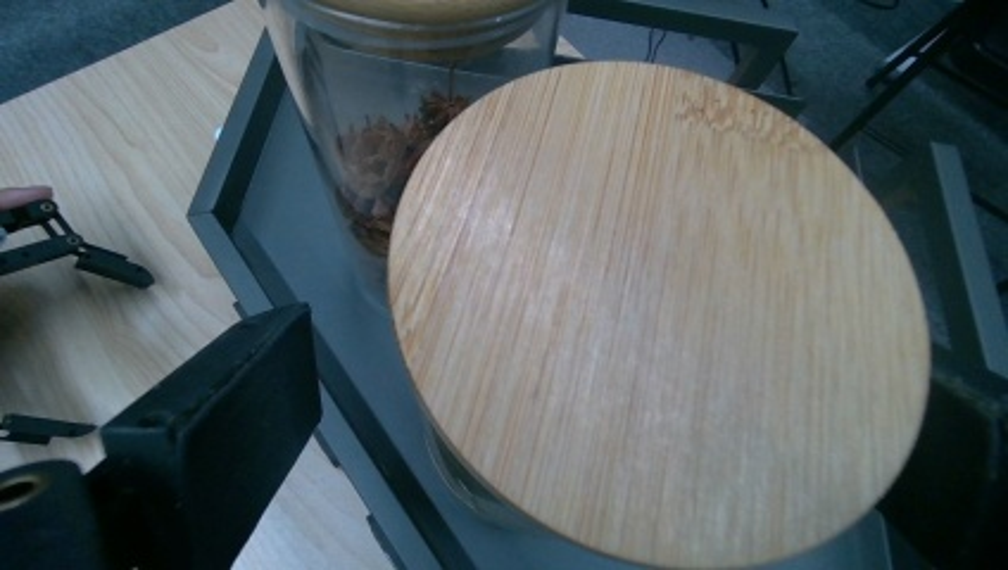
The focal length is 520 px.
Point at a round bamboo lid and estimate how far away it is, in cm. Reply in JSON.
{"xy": [662, 309], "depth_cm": 6.2}
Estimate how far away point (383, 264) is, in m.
0.177
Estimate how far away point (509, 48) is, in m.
0.094
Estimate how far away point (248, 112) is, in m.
0.229
